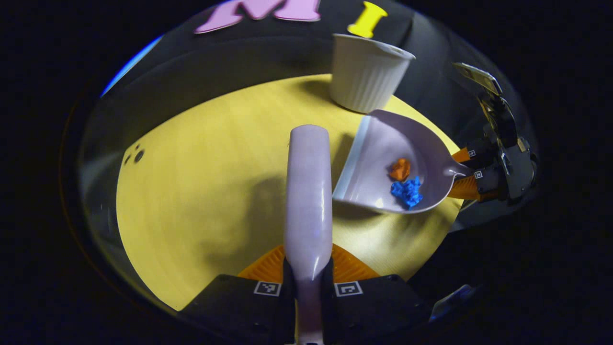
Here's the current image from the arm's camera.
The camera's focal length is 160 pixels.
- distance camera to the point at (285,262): 9.8 centimeters
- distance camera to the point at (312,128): 14.0 centimeters
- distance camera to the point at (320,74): 46.5 centimeters
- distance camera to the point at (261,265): 9.1 centimeters
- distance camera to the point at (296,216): 10.6 centimeters
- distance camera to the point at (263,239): 17.1 centimeters
